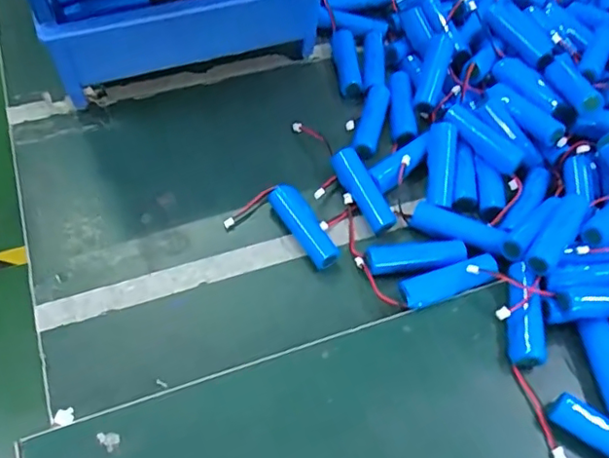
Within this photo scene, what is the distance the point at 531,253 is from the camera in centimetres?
36.3

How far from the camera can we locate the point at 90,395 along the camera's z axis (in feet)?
1.108

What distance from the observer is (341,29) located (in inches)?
20.11

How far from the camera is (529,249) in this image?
1.203ft

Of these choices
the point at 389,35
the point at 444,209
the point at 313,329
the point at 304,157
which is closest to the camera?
the point at 313,329

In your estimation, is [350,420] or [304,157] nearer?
[350,420]

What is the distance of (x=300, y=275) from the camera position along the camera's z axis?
1.299ft

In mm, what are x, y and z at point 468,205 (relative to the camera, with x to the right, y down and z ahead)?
(121, -18, 423)

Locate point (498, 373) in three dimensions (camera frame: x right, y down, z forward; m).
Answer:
(0.118, 0.088, 0.349)

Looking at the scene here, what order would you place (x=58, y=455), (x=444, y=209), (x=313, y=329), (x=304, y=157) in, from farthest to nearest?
1. (x=304, y=157)
2. (x=444, y=209)
3. (x=313, y=329)
4. (x=58, y=455)

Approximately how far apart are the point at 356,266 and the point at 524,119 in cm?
16.5

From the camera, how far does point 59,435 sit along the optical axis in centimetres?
31.9

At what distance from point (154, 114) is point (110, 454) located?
0.270 m

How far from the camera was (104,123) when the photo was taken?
0.461 meters

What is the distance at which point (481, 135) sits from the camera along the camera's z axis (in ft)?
1.390

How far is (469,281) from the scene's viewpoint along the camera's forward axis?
38.2 centimetres

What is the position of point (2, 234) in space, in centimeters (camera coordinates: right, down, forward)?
(-64.7, 1.1, 122.6)

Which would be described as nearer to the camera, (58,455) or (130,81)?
(58,455)

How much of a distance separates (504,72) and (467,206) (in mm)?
122

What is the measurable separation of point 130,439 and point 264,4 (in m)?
0.311

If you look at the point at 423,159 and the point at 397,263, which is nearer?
the point at 397,263

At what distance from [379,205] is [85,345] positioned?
8.69 inches

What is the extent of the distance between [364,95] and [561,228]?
196 mm
